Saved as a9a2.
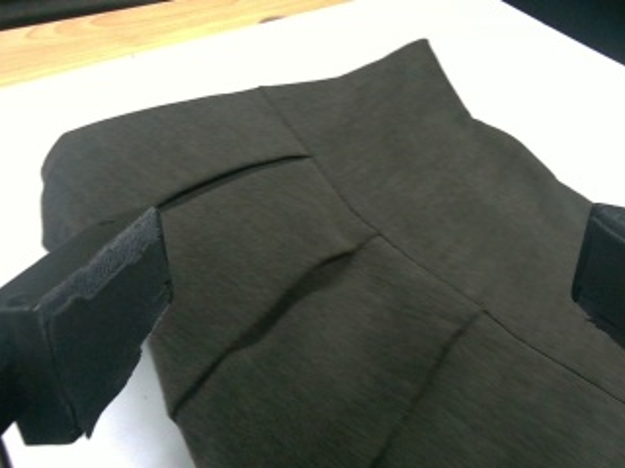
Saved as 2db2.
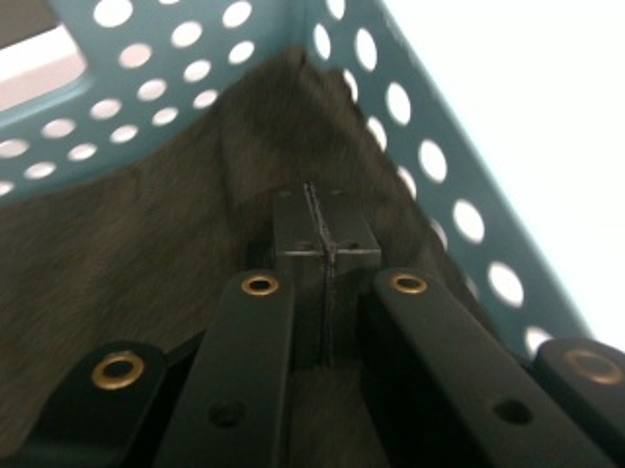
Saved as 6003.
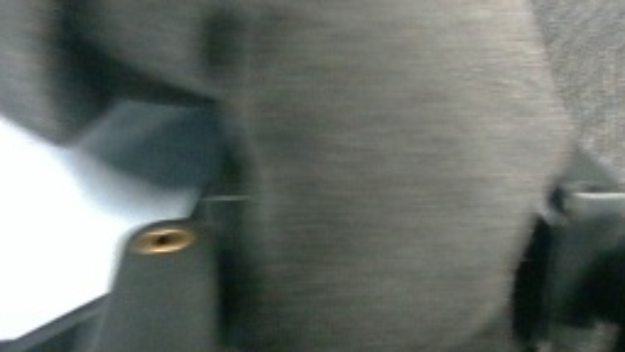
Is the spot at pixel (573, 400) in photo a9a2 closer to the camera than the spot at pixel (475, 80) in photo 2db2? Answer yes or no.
Yes.
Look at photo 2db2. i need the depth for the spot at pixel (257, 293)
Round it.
About 8 centimetres.
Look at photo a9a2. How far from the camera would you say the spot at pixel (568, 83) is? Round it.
About 36 centimetres.
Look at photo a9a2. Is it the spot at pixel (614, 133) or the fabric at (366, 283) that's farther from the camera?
The spot at pixel (614, 133).
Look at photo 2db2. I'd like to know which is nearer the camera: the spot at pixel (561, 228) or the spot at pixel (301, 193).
The spot at pixel (301, 193).
